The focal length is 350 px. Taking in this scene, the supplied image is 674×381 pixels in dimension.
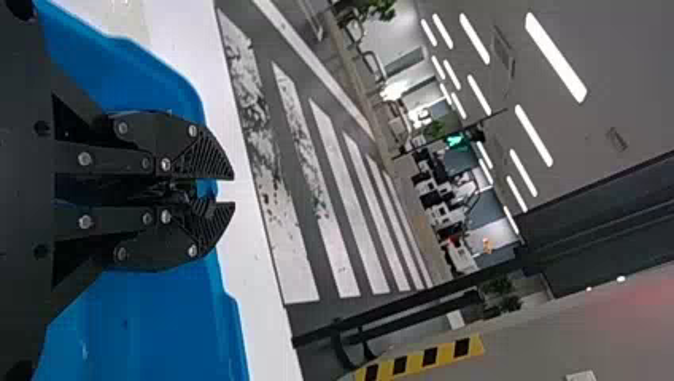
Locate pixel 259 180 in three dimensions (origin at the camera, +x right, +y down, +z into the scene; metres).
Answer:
(-0.499, -0.053, 2.093)

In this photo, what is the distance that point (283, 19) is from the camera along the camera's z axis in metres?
4.462

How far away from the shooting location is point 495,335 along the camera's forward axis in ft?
6.104

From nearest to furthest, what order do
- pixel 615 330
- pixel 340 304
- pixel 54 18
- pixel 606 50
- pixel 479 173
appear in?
pixel 54 18 < pixel 615 330 < pixel 340 304 < pixel 606 50 < pixel 479 173

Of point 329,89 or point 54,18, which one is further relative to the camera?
point 329,89

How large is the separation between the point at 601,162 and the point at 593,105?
2.605 feet

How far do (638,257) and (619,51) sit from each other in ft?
8.423

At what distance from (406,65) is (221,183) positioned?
8.180m

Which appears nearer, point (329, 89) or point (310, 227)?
point (310, 227)

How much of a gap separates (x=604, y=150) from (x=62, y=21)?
483.0cm

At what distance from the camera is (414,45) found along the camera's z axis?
7773 mm

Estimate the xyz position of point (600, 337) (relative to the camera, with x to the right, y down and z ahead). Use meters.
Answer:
(1.260, 0.728, 1.673)

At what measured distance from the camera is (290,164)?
2.623 metres

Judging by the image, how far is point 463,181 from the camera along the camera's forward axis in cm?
915.3

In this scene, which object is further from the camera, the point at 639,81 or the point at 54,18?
the point at 639,81

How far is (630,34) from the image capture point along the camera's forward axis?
269.5 centimetres

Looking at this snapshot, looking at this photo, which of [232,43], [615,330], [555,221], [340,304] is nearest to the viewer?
[555,221]

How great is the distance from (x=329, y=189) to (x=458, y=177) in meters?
6.772

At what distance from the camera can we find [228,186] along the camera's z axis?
0.429 metres

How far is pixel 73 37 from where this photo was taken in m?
0.242

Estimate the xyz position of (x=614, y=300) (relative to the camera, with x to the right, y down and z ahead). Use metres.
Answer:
(1.346, 0.555, 1.693)

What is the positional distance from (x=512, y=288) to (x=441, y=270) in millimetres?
4710

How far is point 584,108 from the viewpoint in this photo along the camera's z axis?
3907mm
